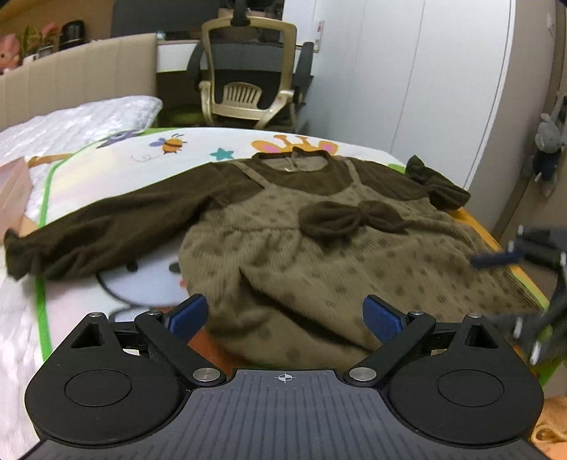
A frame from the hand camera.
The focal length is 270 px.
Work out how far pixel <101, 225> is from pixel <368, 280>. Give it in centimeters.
27.1

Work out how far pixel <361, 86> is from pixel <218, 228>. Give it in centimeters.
113.5

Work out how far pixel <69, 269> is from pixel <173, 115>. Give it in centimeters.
150.5

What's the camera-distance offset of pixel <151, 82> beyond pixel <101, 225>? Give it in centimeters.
80.1

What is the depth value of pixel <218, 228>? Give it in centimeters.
24.6

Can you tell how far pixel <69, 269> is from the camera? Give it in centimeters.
18.5

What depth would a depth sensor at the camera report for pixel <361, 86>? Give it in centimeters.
105.3

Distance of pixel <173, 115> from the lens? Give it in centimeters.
139.8

